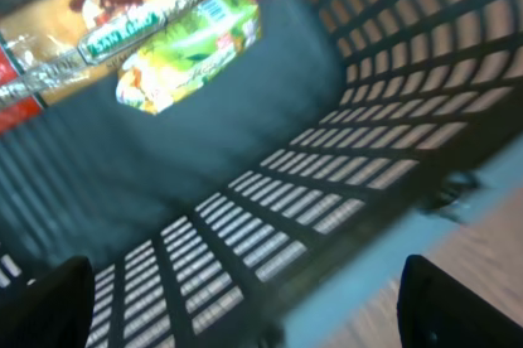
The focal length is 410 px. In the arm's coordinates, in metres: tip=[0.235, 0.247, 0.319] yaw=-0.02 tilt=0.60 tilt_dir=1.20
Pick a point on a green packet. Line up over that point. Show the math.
Green packet: pixel (183, 56)
Spot straight below the gripper: (163, 201)
Gap right in the picture ~ 0.010 m
Gap up in the picture ~ 0.124 m
Picture right, in the arm's axes = (cos(yaw), sin(yaw)) = (cos(-0.02), sin(-0.02)) = (1.000, -0.020)
Picture up, in the arm's axes = (-sin(yaw), cos(yaw)) = (0.020, 1.000)
Move = gap right * picture right + gap up * picture up = 0.010 * (1.000, -0.020) + 0.124 * (0.020, 1.000) = (0.012, 0.124) m
Goal = tip + move = (0.235, 0.247) + (0.012, 0.124) = (0.247, 0.371) m
Length of the move = sqrt(0.012**2 + 0.124**2) = 0.125 m
Lined up already (within 0.02 m)? 0.125 >= 0.02, so no
